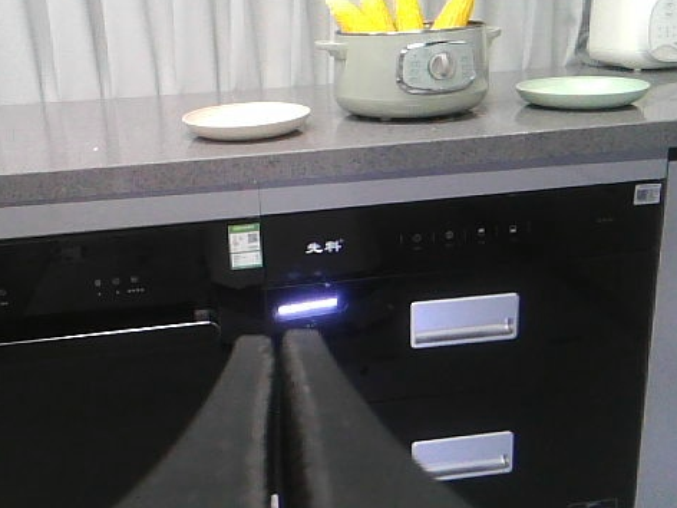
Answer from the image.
[INFO] the pale green cooker pot at (413, 72) distance from lens (metres): 1.028
[INFO] the spot at (12, 277) depth from viewpoint (metres): 0.926
[INFO] closer to camera (the spot at (238, 360) vs the spot at (178, 204)): spot at (238, 360)
[INFO] camera range to the spot at (112, 365) (metres): 0.990
